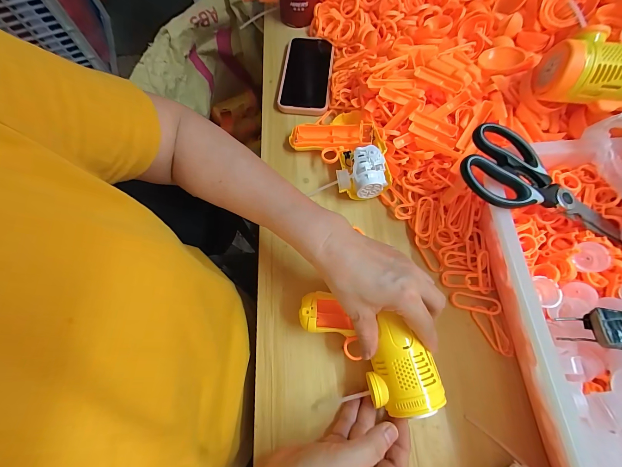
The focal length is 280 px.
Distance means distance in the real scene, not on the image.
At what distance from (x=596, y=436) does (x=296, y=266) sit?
0.31 meters

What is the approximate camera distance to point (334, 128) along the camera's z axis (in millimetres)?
409

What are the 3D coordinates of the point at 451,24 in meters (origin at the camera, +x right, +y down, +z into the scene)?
(0.208, -0.309, 0.425)

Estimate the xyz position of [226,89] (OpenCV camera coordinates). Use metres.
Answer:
(-0.236, -0.403, 0.795)

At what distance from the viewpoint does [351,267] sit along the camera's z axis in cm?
24.3

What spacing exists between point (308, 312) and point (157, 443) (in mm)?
162

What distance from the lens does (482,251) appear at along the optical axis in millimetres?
338

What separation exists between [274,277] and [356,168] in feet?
0.57

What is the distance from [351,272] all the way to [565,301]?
0.704 feet

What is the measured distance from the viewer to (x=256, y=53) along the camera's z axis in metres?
0.73

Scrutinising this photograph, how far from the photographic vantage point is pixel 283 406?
0.979ft

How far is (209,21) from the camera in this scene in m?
0.64

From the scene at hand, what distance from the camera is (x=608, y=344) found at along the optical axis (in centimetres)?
24.0

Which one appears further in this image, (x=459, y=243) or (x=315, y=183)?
(x=315, y=183)

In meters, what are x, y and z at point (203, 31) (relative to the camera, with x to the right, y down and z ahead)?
(-0.245, -0.458, 0.646)

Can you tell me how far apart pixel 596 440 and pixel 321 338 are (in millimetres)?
244

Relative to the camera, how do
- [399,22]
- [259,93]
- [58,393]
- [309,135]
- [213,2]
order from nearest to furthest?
[58,393] < [309,135] < [399,22] < [213,2] < [259,93]

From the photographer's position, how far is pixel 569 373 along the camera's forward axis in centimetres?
25.4

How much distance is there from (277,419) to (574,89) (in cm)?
47.1

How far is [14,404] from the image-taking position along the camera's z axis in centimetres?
13.1

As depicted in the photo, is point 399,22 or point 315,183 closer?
point 315,183

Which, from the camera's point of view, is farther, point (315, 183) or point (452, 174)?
point (315, 183)

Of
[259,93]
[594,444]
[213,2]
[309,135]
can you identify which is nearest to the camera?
[594,444]
